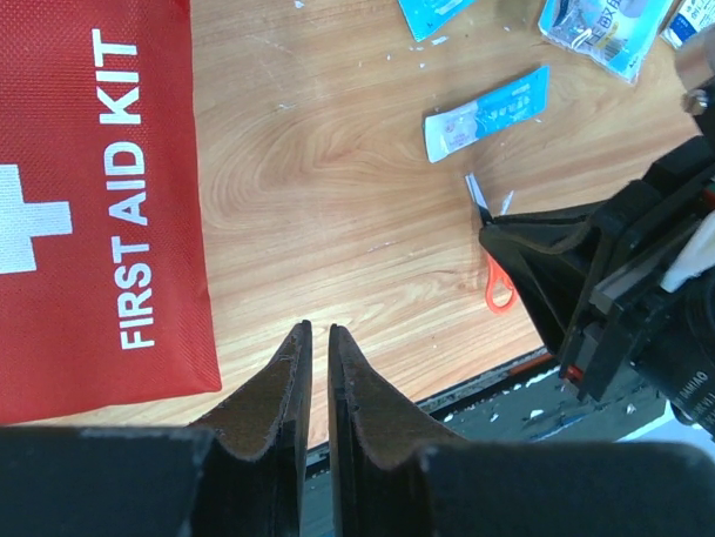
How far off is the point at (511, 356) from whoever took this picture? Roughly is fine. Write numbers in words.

Thirty-six centimetres

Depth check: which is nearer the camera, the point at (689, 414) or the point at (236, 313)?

The point at (689, 414)

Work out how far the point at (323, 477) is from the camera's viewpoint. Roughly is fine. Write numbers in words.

Thirty-two centimetres

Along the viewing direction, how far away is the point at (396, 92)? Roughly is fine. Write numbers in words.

Twenty-four centimetres

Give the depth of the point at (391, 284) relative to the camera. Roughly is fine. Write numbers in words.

Twenty-eight centimetres

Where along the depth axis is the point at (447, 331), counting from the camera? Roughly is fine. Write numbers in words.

Thirty-two centimetres

